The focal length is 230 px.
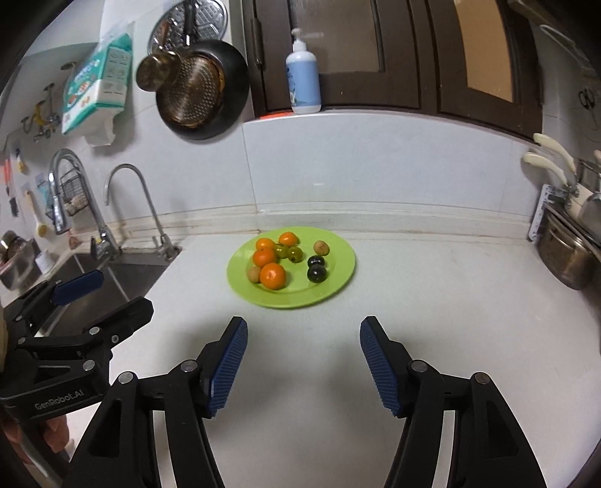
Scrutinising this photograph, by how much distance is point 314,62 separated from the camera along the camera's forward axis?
0.313m

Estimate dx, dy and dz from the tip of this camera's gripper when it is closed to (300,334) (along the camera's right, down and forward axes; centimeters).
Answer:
(-0.5, 6.2, 15.9)

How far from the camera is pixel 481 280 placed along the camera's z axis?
321 millimetres

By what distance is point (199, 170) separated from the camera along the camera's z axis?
0.463m

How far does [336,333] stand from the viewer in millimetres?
285

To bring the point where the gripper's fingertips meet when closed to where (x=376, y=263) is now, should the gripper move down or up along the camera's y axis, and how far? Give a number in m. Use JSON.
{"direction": "up", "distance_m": 0.027}

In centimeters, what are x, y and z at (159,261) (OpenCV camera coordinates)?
(-35.3, 0.8, 48.9)

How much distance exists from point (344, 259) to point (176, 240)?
0.435 metres

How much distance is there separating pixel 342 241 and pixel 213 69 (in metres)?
0.406

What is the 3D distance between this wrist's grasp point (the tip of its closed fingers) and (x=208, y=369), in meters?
0.067

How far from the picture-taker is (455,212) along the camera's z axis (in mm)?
427

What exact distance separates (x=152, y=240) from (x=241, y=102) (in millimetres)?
450

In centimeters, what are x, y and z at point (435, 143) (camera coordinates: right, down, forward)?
(25.5, -22.1, 35.5)

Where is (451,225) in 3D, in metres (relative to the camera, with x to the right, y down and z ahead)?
(0.324, -0.072, 0.432)

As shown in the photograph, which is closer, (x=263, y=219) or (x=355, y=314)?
(x=355, y=314)

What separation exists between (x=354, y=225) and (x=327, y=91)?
29.4 centimetres

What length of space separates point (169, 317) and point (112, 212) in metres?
0.557

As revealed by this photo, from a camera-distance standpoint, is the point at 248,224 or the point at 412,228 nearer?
the point at 412,228

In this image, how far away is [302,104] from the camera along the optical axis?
14.32 inches

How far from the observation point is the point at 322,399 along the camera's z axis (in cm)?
21.4

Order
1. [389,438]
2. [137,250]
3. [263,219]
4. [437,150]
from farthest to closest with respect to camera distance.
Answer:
[137,250]
[263,219]
[437,150]
[389,438]

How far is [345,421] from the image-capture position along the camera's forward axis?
189 millimetres

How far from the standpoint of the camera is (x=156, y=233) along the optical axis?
57.0 cm

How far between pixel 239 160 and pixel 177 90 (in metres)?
0.210

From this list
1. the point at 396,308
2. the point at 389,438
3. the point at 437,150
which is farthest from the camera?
the point at 437,150

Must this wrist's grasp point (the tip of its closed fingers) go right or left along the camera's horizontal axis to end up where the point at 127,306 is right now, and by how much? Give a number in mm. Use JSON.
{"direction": "left", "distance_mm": 102}

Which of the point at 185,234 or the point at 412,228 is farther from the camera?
the point at 185,234
